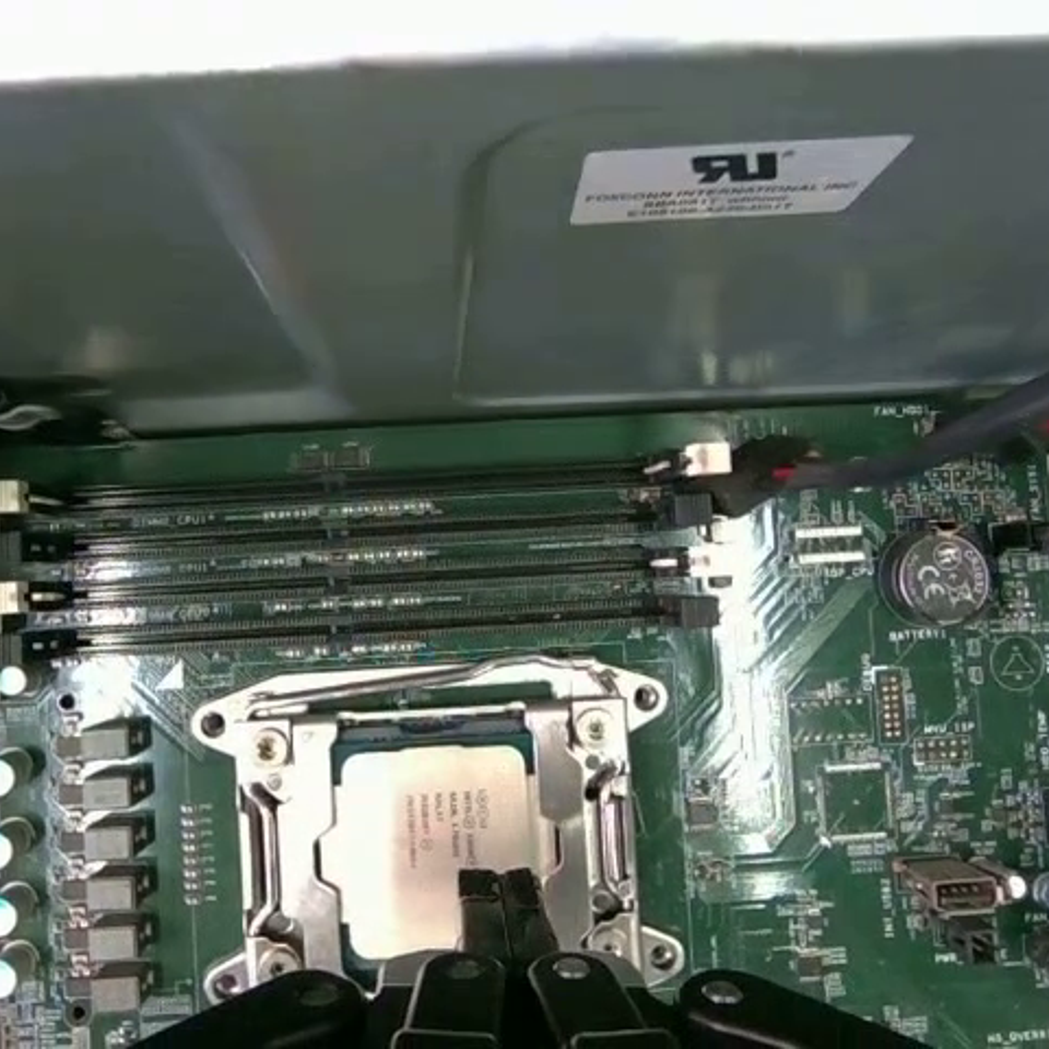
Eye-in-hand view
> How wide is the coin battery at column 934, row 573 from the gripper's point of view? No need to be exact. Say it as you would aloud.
Twenty-four millimetres.
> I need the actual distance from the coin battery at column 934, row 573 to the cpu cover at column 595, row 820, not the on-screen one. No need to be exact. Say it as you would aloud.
Ninety-one millimetres.
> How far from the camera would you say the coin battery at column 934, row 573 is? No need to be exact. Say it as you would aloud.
One hundred eighty-six millimetres.
